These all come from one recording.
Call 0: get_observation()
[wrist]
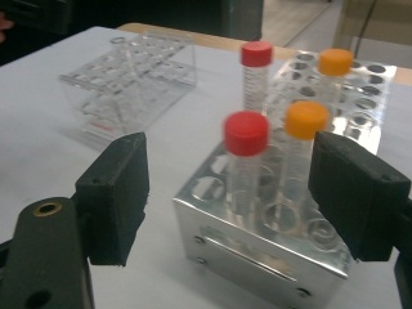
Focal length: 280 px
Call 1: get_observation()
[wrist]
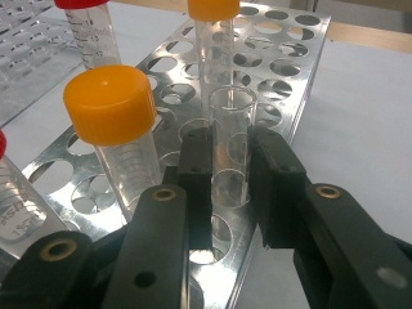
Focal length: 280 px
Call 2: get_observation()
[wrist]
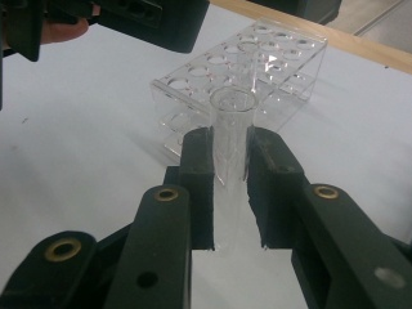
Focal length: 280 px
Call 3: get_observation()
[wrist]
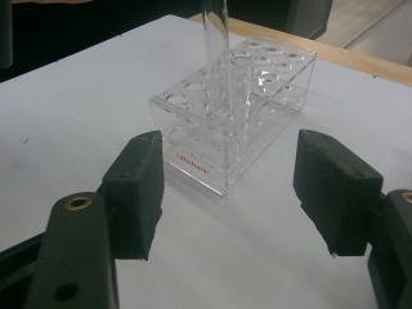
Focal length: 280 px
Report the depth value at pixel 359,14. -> Looks like 231.4 centimeters.
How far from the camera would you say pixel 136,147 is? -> About 9.2 centimeters from the camera.
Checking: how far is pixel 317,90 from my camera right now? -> Roughly 35.7 centimeters from the viewpoint.
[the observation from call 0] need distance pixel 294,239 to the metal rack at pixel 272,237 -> ~1.1 centimeters
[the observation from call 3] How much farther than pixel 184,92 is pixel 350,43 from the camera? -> 170.4 centimeters farther.
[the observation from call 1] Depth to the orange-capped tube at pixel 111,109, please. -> Around 6.3 centimeters.
